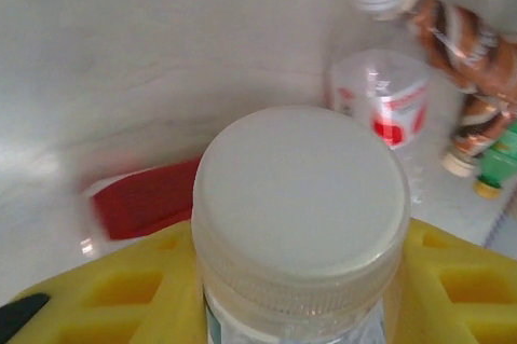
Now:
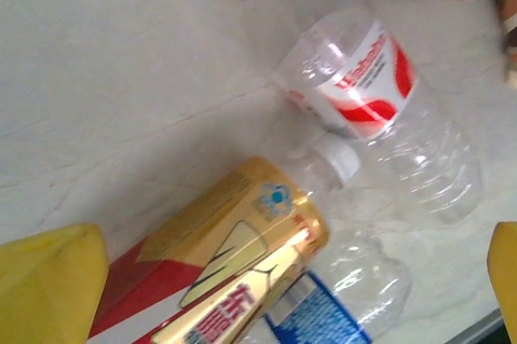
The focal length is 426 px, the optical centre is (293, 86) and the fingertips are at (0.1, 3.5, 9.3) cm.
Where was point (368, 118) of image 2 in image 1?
[386, 135]
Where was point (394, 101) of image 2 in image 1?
[407, 134]
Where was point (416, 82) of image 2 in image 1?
[422, 129]
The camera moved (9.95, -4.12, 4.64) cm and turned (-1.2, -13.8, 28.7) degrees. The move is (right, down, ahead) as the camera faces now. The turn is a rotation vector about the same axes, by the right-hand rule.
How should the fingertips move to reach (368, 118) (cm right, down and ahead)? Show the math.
In image 1: (386, 135)
Lens distortion: small
With the camera's turn undone = (386, 135) rotated by (1.2, 13.8, -28.7) degrees = (509, 48)
Disparity in x = 509 - 368 = 141 px
Pixels from centre = 509 - 293 = 216 px
Depth = (focal length * move right - pixels from centre * move ahead) / disparity = (426 * 9.95 - 216 * 4.64) / 141 = (4238.7 - 1002.24) / 141 = 3236.46 / 141 = 23.0 cm
Right of the camera = (x - centre x) * depth / focal length = (368 - 293) * 23.0 / 426 = 4.0 cm
Down from the camera = (y - centre y) * depth / focal length = (118 - 86) * 23.0 / 426 = 1.7 cm
Offset = (right, down, depth) - fingertips = (4.0, 1.7, 23.0) - (0.1, 3.5, 9.3) = (3.9, -1.8, 13.7) cm
Would closing now pinch that exact spot? no
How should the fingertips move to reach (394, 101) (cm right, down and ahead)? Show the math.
In image 1: (407, 134)
Lens distortion: small
With the camera's turn undone = (407, 134) rotated by (1.2, 13.8, -28.7) degrees = (531, 36)
Disparity in x = 531 - 394 = 137 px
Pixels from centre = 531 - 293 = 238 px
Depth = (focal length * move right - pixels from centre * move ahead) / disparity = (426 * 9.95 - 238 * 4.64) / 137 = (4238.7 - 1104.32) / 137 = 3134.38 / 137 = 22.9 cm
Right of the camera = (x - centre x) * depth / focal length = (394 - 293) * 22.9 / 426 = 5.4 cm
Down from the camera = (y - centre y) * depth / focal length = (101 - 86) * 22.9 / 426 = 0.8 cm
Offset = (right, down, depth) - fingertips = (5.4, 0.8, 22.9) - (0.1, 3.5, 9.3) = (5.3, -2.7, 13.6) cm
Would closing now pinch that exact spot? no
